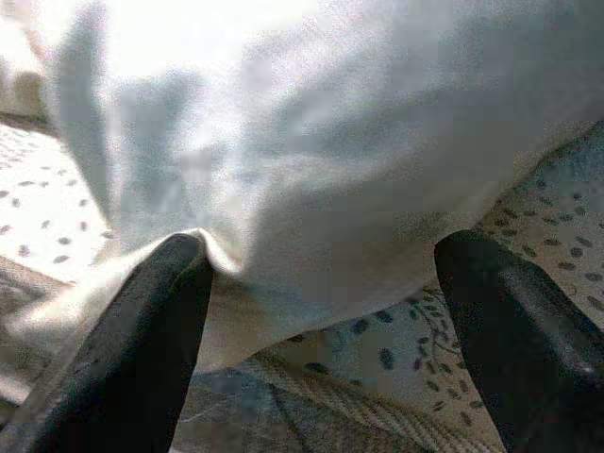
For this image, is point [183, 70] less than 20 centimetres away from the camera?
yes
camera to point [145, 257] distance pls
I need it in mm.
81 millimetres
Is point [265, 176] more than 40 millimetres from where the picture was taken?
yes
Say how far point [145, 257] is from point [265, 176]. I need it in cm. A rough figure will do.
3 centimetres
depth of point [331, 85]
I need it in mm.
63 millimetres
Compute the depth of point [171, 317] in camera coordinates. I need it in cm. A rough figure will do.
7 centimetres
